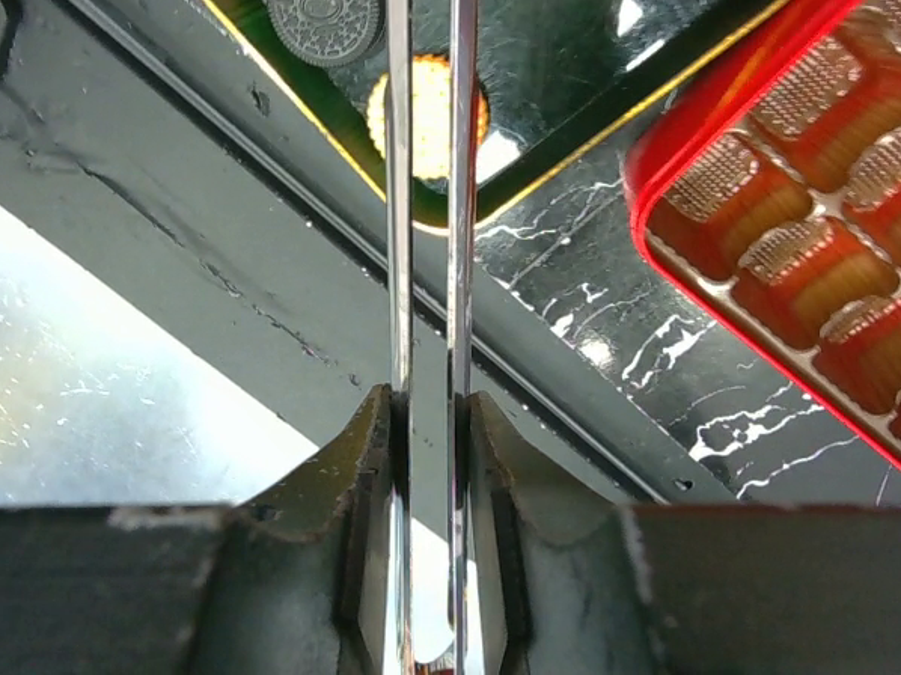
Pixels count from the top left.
In the pointing direction, the distance still to close between the jaws and the red gridded tin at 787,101 is 11.7 cm.
The red gridded tin is positioned to the gripper's right.
Looking down the gripper's axis, the fingertips are behind the black gold-rimmed tray at 586,45 by 13.9 cm.
The side-to-side move that centers the gripper on the black gold-rimmed tray at 586,45 is 5.7 cm to the right.
